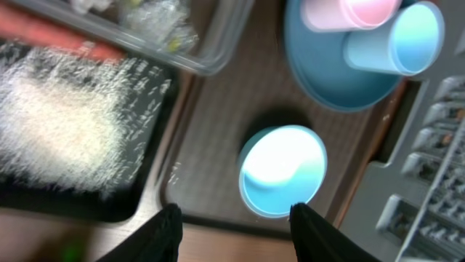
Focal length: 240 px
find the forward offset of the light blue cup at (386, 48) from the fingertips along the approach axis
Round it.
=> ~20 centimetres
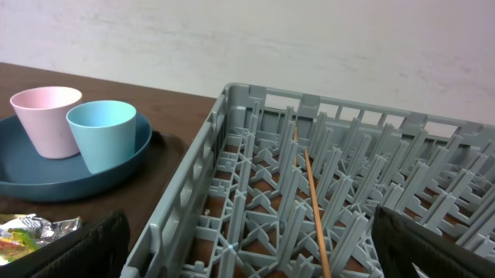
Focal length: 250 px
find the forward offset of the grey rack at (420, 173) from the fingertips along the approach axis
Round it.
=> ~19 centimetres
